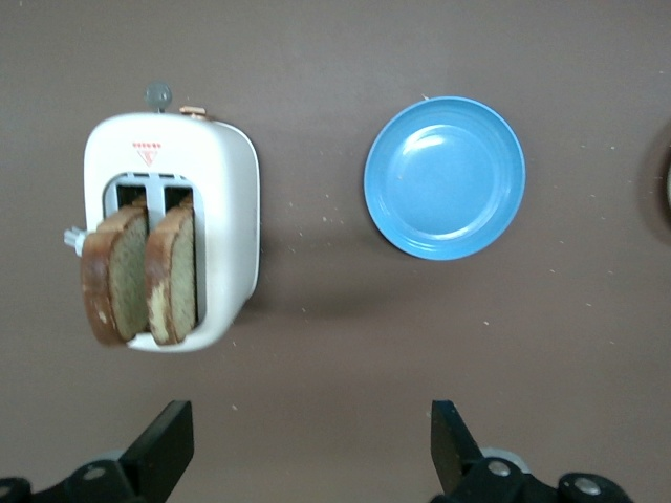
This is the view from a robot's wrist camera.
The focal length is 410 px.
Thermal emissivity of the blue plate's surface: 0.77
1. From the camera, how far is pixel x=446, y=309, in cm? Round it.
approx. 56 cm
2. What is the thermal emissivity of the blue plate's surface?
The thermal emissivity of the blue plate's surface is 0.77.
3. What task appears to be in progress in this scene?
The gripper appears to be engaged in a food preparation task with the items on the surface below.
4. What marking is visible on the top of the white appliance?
There is a small red triangular symbol with a line of red markings above it.
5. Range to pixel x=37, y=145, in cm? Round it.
approx. 49 cm
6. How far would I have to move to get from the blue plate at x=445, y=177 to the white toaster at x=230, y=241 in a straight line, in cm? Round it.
approx. 28 cm
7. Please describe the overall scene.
A white toaster holding two slices of bread rests on a brownish-grey surface, with a round blue plate to its right. Small pale crumbs or specks are scattered across the surface. Two dark gripper fingers extend into view from the bottom edge, and part of another object is visible at the right edge.
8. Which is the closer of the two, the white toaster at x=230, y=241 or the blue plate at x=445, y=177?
the white toaster
